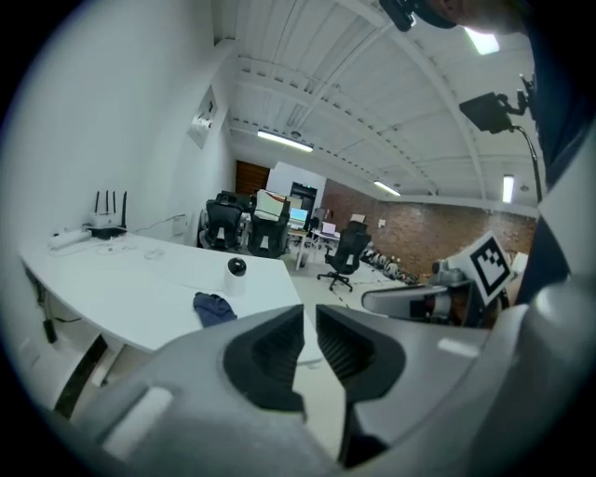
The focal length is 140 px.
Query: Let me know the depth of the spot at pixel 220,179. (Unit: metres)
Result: About 2.82 meters
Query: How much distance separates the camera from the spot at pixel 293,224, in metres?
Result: About 2.71 meters
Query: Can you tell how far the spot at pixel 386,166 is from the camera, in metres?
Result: About 3.10 meters
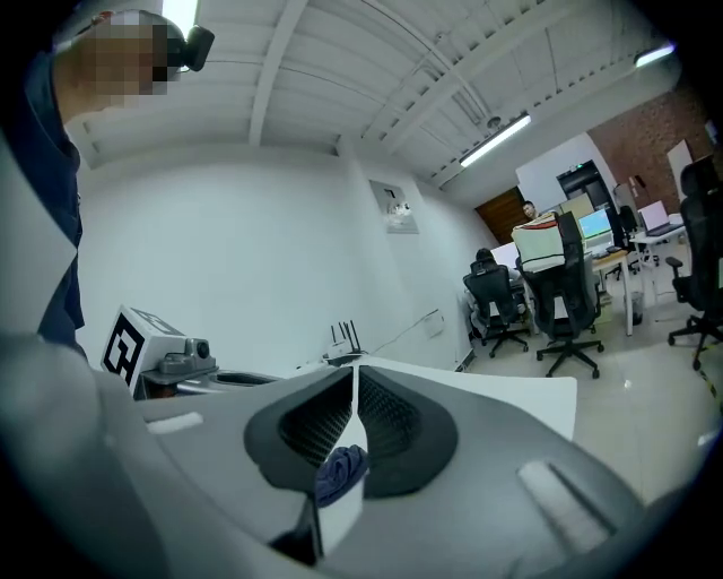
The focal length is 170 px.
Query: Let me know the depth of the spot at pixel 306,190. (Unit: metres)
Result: About 1.34 meters
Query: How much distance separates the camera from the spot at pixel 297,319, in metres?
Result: About 1.08 meters
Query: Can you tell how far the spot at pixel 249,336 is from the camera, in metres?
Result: About 0.90 meters
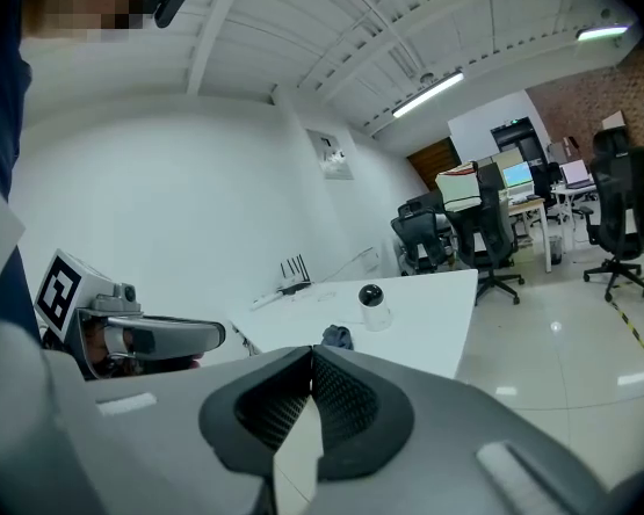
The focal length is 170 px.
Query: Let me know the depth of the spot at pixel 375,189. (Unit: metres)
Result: About 2.38 meters
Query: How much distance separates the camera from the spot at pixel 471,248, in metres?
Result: About 1.25 meters
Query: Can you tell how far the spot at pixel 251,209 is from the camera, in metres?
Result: About 1.27 meters
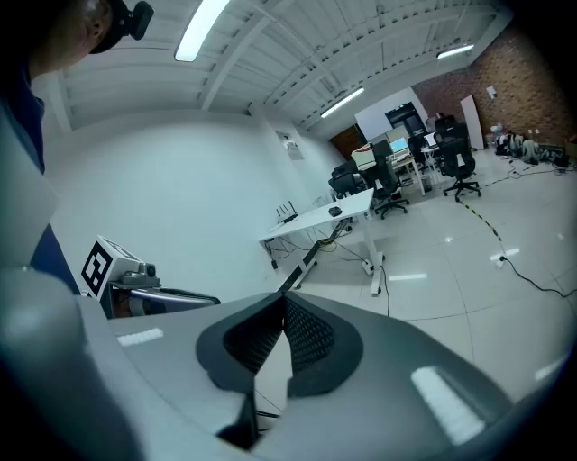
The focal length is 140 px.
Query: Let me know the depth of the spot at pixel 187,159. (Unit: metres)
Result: About 1.14 meters
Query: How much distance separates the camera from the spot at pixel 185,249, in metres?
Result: About 0.98 meters
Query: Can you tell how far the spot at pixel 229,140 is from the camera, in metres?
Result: About 1.57 meters
